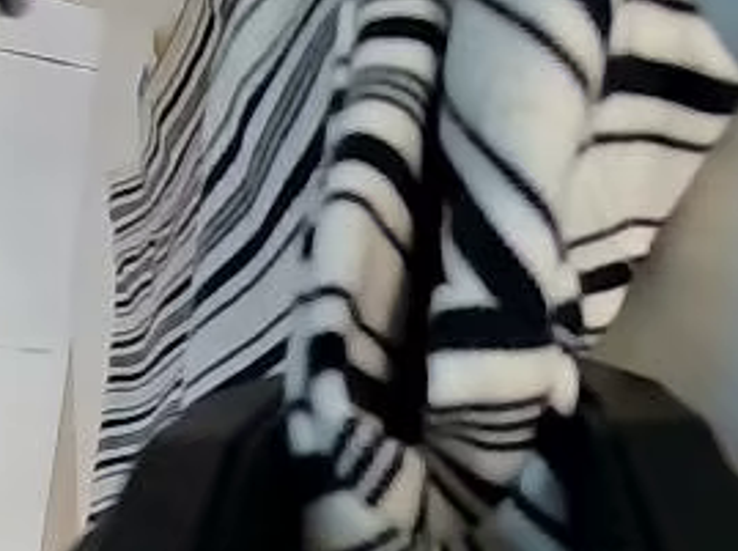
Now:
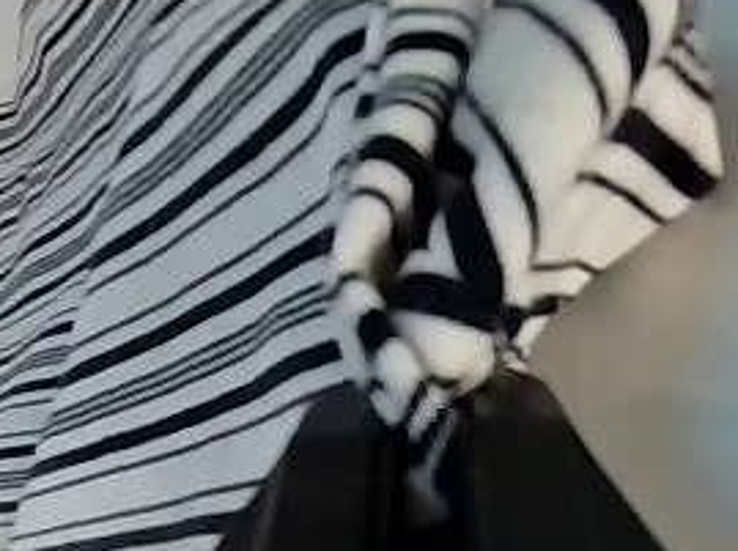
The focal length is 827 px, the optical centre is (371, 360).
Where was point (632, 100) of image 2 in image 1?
moved
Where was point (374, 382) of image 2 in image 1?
moved
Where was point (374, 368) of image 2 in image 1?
moved
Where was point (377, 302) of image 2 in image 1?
moved
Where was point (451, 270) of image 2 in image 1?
moved
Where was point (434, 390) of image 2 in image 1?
moved
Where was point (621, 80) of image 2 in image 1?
moved
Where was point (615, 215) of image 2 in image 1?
moved
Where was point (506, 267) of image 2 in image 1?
moved
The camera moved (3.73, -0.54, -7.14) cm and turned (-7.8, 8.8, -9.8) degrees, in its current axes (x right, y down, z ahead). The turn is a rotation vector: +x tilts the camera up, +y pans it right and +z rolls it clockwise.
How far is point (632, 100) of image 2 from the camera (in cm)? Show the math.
Same point in image 1: it moved, so can't triangulate
Depth by eye ≈ 8.6 cm
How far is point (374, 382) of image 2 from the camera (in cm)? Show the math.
Same point in image 1: it moved, so can't triangulate
Depth by eye ≈ 8.0 cm
